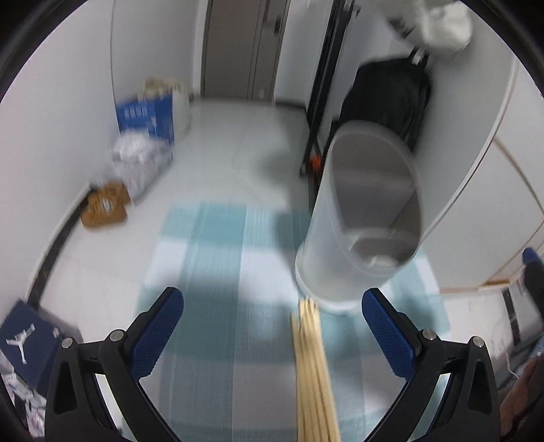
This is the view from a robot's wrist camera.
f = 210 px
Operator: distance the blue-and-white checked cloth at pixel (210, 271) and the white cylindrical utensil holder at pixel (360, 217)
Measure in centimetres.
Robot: ~16.8 cm
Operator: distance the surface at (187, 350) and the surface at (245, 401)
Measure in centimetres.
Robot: ~7.3 cm
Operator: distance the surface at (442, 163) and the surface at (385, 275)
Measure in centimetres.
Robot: ~36.6 cm
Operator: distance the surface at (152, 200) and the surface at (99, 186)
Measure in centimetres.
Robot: ~31.2 cm
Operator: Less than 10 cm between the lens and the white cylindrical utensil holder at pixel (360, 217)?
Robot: no
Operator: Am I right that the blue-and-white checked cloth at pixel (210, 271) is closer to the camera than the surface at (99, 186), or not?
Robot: yes
